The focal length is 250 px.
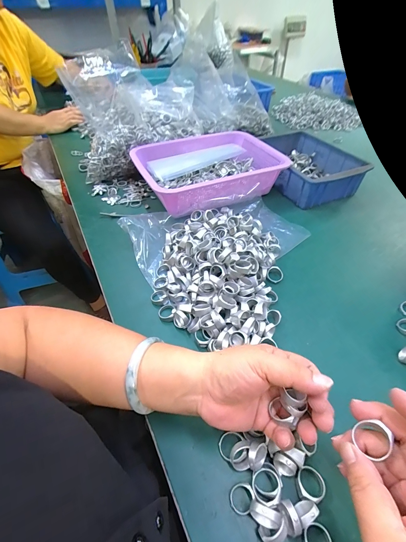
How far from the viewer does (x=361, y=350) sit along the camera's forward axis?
0.33 meters

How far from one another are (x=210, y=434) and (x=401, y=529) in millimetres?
165

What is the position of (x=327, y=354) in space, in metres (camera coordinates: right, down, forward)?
(0.160, 0.107, 0.324)

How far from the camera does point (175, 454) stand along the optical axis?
0.25 m

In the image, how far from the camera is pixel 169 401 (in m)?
0.22

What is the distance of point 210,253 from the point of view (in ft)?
1.23

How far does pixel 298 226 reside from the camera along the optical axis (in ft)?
1.63

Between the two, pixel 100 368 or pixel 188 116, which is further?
pixel 188 116

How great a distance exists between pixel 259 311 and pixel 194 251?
136 millimetres

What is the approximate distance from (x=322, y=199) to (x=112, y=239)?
44.8 cm

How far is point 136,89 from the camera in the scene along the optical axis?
632 mm

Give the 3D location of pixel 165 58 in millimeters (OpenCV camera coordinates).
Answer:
(-191, -1089, 1294)

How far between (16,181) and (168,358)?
100.5 centimetres

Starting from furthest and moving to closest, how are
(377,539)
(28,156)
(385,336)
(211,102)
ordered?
(28,156), (211,102), (385,336), (377,539)

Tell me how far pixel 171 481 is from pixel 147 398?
8.7 centimetres

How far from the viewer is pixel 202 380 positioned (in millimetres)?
210

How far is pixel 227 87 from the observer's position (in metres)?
0.74

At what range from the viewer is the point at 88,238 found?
0.47m

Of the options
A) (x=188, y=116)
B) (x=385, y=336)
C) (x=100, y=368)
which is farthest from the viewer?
(x=188, y=116)

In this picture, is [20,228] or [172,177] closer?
[172,177]

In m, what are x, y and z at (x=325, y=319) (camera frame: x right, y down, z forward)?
(0.175, 0.069, 0.361)

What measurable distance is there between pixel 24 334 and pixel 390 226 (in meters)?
0.63

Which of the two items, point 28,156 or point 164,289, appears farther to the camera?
point 28,156
